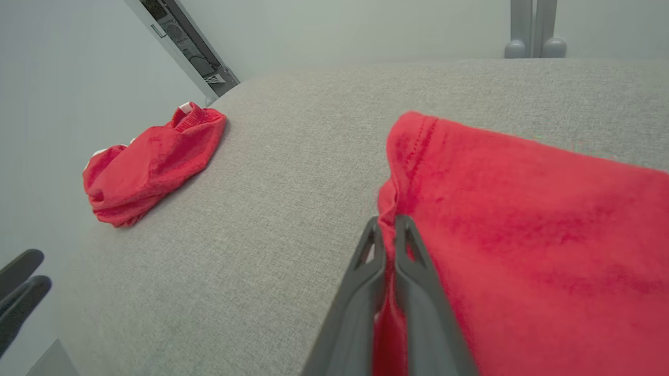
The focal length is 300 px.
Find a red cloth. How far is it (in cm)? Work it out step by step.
Pixel: (131, 175)
Endpoints: (90, 203), (224, 127)
Apparent size = sqrt((224 - 90)^2 + (203 - 127)^2) = 154 px
Actual size ≈ 18.8 cm
Distance from the camera = focal length * actual size / apparent size = 300 * 18.8 / 154 = 36.6 cm
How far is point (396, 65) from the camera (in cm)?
40.0
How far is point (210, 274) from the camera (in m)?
0.267
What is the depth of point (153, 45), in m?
0.751
